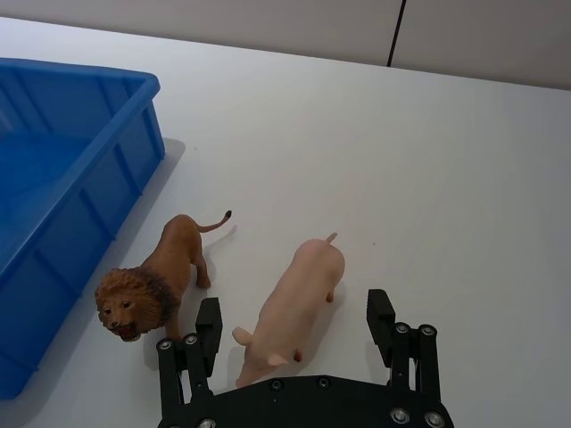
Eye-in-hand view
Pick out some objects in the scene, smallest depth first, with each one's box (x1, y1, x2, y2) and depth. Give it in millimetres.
- brown toy lion: [95, 210, 232, 342], 159 mm
- pink toy pig: [233, 233, 344, 388], 175 mm
- blue plastic bin: [0, 59, 164, 399], 326 mm

